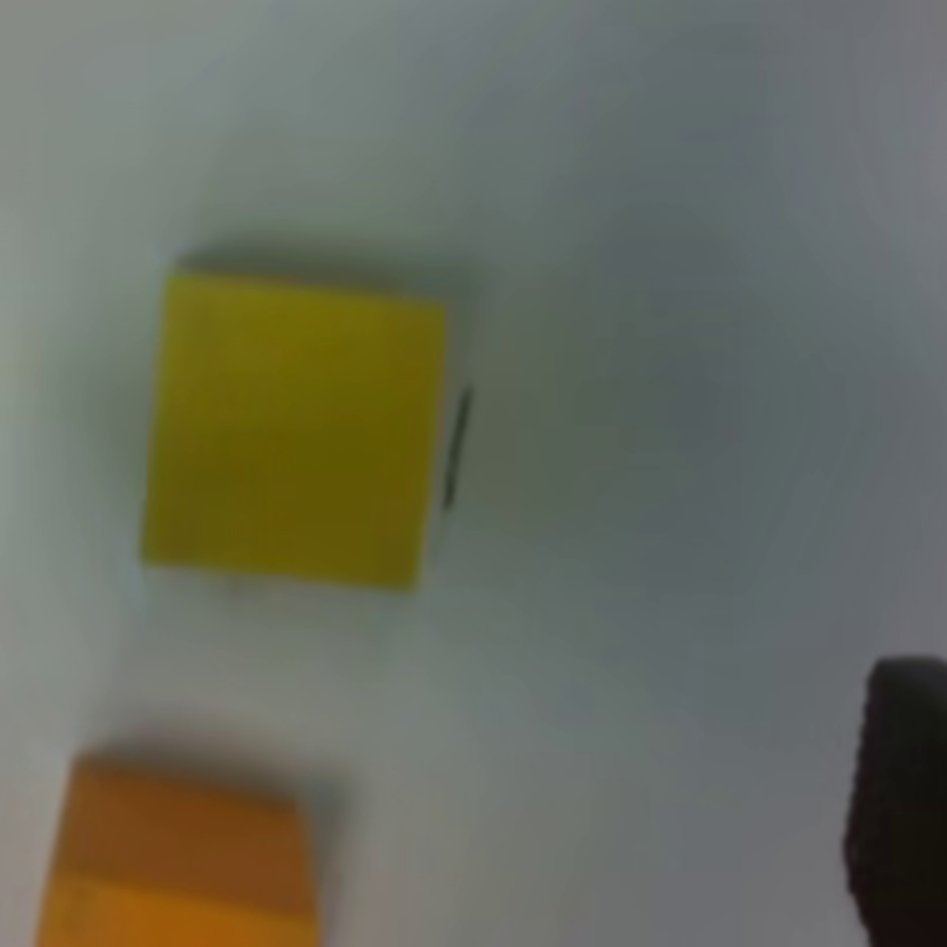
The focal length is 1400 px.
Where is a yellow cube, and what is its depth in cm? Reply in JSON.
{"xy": [296, 431], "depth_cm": 19.2}
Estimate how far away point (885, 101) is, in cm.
22.9
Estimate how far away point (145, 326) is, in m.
0.226
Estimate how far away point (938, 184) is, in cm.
23.1
